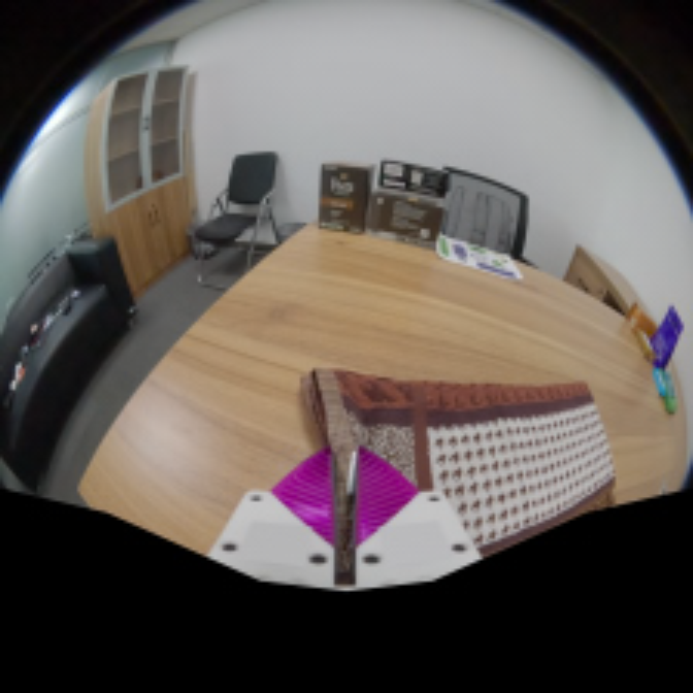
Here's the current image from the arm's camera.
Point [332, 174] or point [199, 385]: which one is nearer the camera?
Point [199, 385]

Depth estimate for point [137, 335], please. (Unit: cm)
126.0 cm

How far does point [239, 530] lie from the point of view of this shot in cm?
7.3 cm

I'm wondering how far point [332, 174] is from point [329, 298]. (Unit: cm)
27.9 cm

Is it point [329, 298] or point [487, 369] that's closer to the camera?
Point [487, 369]

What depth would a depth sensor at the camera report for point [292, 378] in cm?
25.9 cm

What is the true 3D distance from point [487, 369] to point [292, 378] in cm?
21.7 cm

